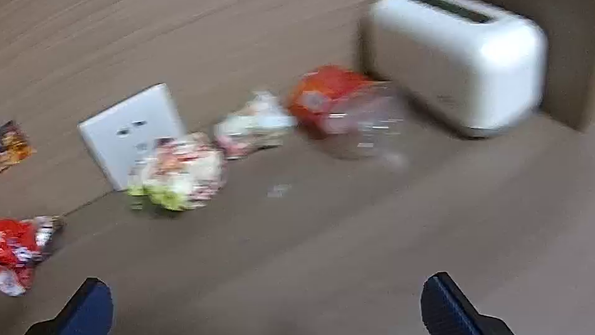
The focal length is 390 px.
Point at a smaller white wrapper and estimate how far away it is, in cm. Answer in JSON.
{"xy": [252, 128], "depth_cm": 34.5}
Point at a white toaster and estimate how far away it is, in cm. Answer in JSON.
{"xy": [456, 65], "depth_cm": 28.4}
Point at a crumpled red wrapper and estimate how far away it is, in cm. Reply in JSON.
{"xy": [4, 250], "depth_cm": 28.1}
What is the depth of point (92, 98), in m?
0.319
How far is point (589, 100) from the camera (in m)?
0.257
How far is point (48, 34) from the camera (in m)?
0.269
